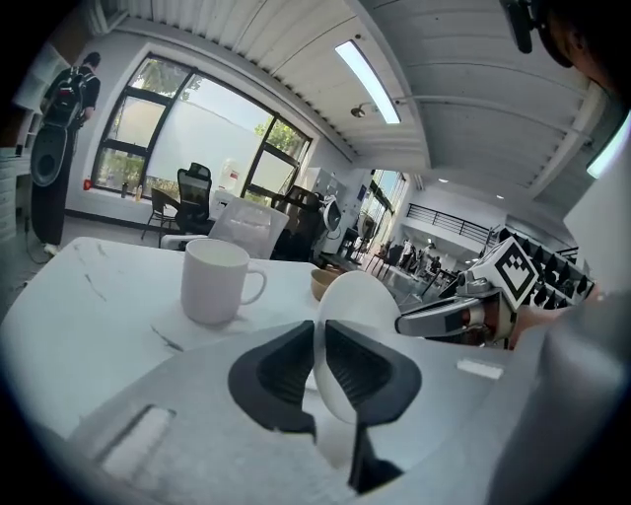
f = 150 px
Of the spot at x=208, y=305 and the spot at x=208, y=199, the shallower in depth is the spot at x=208, y=305.
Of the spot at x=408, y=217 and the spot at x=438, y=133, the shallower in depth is the spot at x=438, y=133.
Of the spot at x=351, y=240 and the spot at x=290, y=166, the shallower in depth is the spot at x=290, y=166.
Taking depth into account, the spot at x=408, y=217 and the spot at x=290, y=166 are 3.9 metres apart.
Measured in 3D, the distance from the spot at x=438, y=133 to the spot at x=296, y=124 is 2.5 metres.
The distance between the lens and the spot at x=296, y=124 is 2.5 metres.
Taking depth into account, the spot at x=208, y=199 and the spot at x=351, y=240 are 3.6 metres apart.
